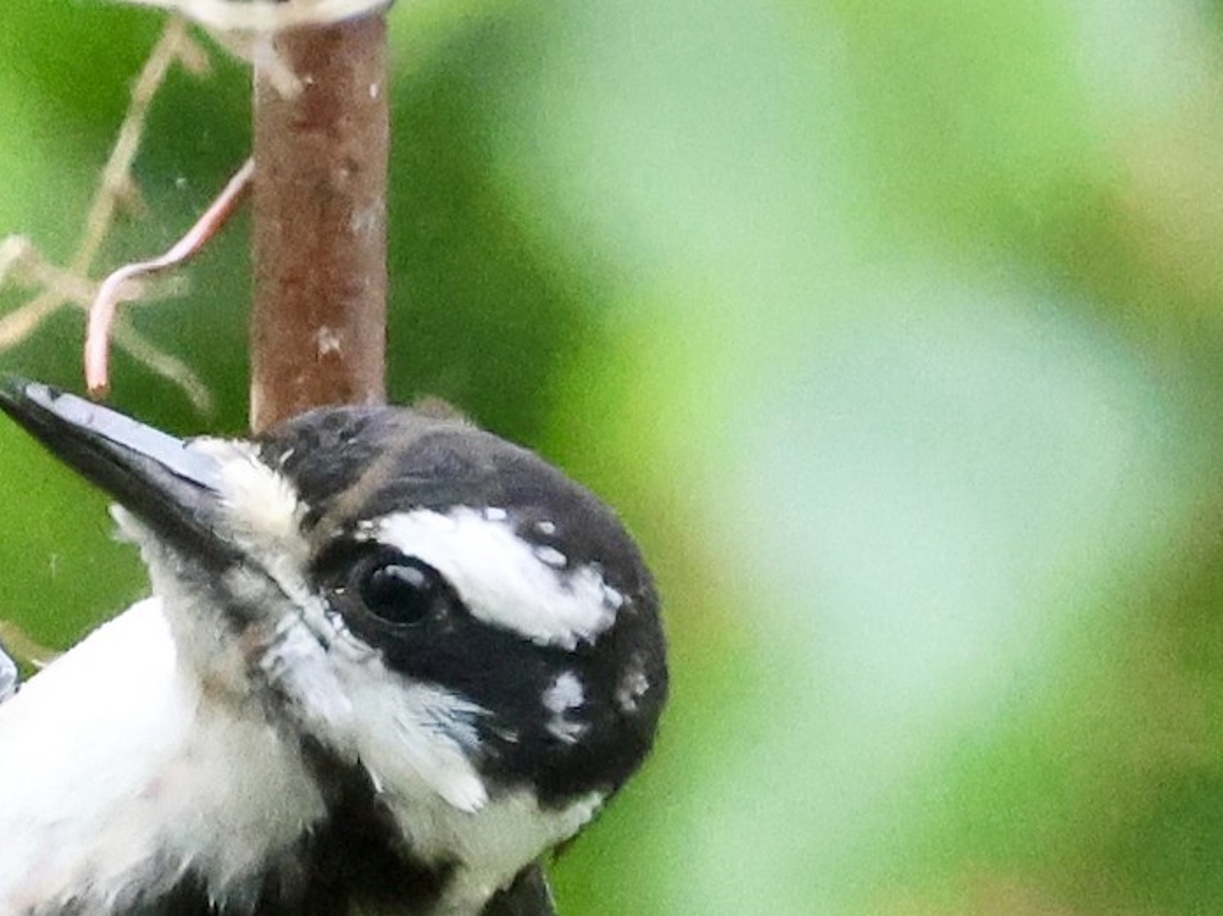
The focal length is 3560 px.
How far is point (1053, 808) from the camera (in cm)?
42.0
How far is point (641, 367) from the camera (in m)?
0.39
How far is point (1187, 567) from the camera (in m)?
0.42
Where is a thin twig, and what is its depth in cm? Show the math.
Location: (151, 267)
Edges: (83, 381), (251, 162)
Apparent span = √((251 − 83)² + (381 − 162)²) = 276 px
Actual span ≈ 2.4 cm
Distance = focal length × actual span ÷ apparent span = 3560 × 2.4 ÷ 276 = 31.0 cm
